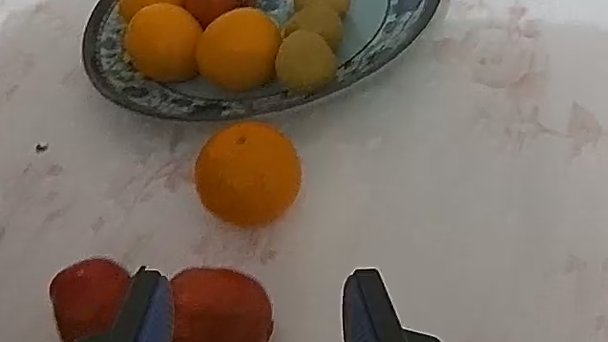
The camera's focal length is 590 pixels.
What's the actual width across the round orange @ (246, 168)? A rough figure will do.

4 centimetres

How much distance separates the camera from the round orange @ (246, 168)? A rough figure will do.

19 centimetres

